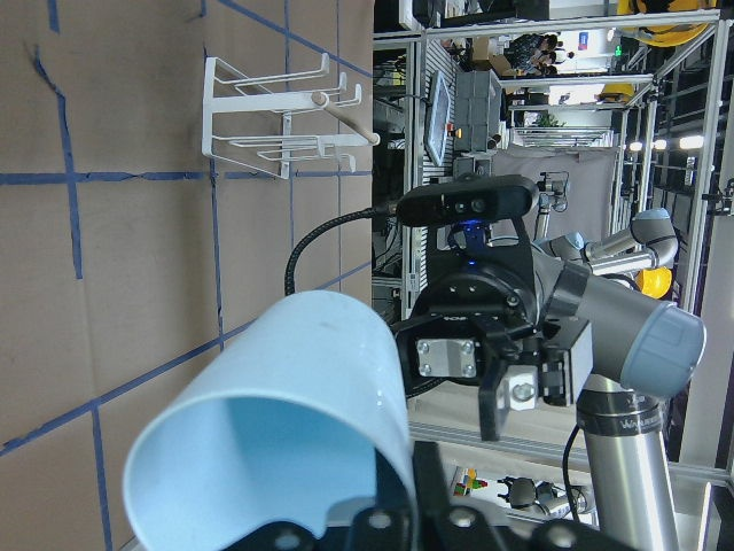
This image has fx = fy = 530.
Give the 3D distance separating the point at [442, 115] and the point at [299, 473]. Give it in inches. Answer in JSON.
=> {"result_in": 75.8}
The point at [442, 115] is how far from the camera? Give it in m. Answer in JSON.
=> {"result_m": 1.976}
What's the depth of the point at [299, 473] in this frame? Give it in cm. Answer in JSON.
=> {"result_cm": 19.4}
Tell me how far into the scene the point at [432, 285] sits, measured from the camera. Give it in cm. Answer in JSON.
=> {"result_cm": 32.4}
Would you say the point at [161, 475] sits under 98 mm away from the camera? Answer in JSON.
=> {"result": false}
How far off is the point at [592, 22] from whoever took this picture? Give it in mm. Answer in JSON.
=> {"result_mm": 1645}
